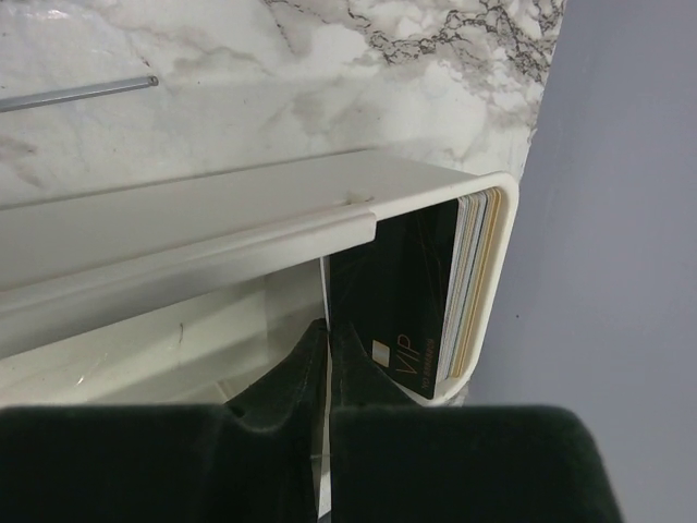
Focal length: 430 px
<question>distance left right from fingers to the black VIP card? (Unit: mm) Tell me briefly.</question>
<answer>Close to 19 millimeters to the right.</answer>
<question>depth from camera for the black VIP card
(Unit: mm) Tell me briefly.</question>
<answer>About 152 millimeters from the camera.</answer>
